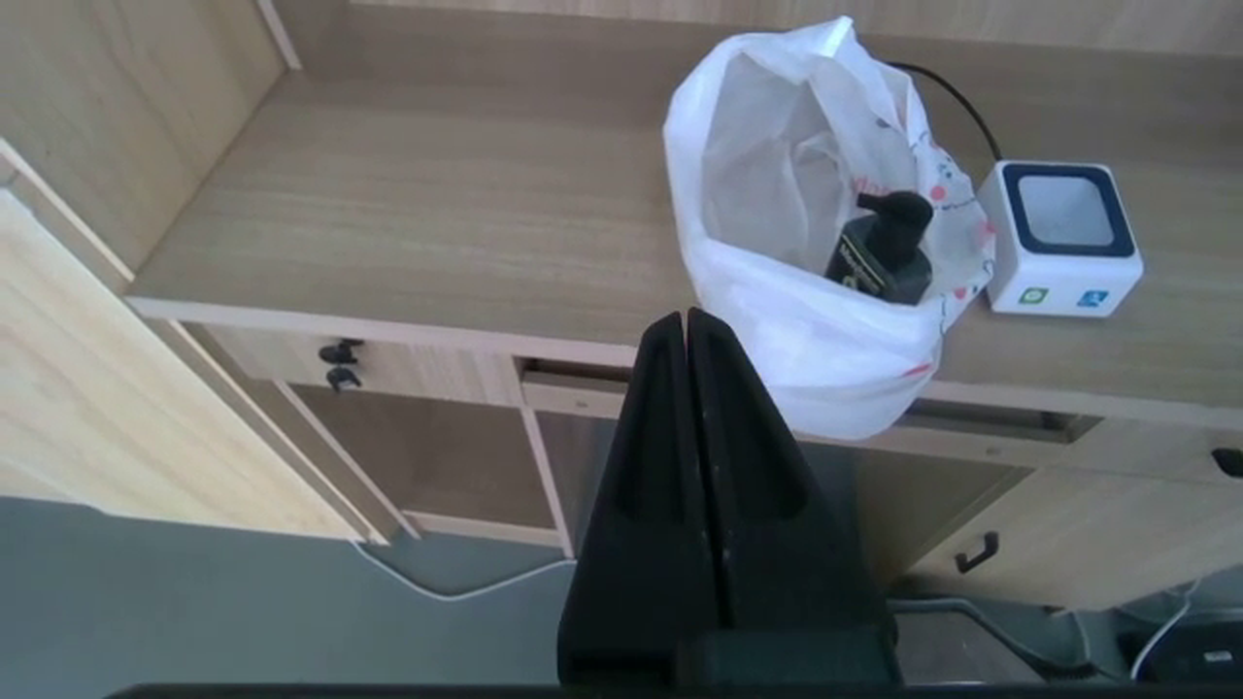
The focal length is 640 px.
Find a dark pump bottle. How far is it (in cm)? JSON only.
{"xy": [878, 265], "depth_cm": 41.9}
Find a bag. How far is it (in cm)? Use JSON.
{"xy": [797, 125], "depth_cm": 60.2}
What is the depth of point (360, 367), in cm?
58.0
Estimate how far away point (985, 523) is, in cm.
72.9
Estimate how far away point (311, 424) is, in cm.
76.6
